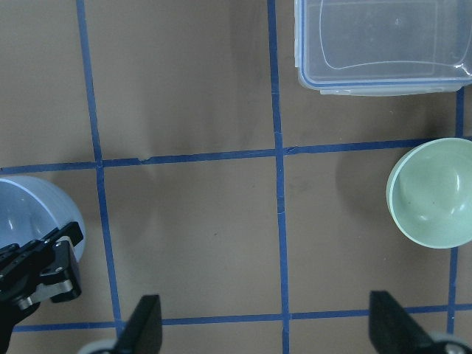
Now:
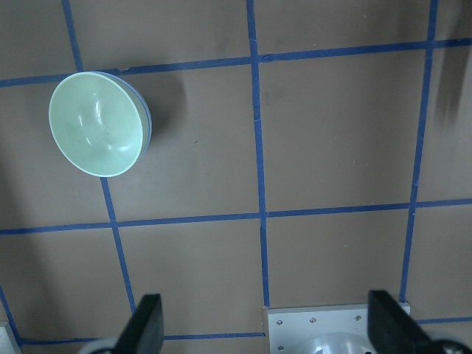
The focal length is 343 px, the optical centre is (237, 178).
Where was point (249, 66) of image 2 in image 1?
[274, 158]
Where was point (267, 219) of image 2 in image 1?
[290, 321]
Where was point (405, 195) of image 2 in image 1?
[442, 296]
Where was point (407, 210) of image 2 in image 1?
[445, 313]
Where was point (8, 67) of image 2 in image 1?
[24, 154]
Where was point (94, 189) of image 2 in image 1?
[100, 283]
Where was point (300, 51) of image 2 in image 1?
[326, 145]
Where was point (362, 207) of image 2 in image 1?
hidden
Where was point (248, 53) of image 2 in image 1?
[273, 145]
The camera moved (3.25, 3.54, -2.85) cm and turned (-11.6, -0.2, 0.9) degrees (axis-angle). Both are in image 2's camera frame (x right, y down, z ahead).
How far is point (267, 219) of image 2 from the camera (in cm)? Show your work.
Same point in image 1: (290, 321)
Lens distortion: small
Without the rotation = (290, 321) rotated by (11.6, 0.2, -0.9) degrees = (290, 244)
Shift in y = 244 - 219 = 25 px
Pixels from centre = 244 - 178 = 66 px
Depth = (focal length * move down - pixels from centre * move ahead) / shift = (343 * 3.54 - 66 * (-2.85)) / 25 = (1214.22 - (-188.1)) / 25 = 1402.32 / 25 = 56.1 cm
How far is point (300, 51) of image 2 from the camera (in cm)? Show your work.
Same point in image 1: (326, 145)
Lens distortion: small
Without the rotation = (326, 145) rotated by (11.6, 0.2, -0.9) degrees = (330, 71)
Shift in x = 330 - 300 = 30 px
Pixels from centre = 330 - 237 = 93 px
Depth = (focal length * move right - pixels from centre * move ahead) / shift = (343 * 3.25 - 93 * (-2.85)) / 30 = (1114.75 - (-265.05)) / 30 = 1379.8 / 30 = 46.0 cm
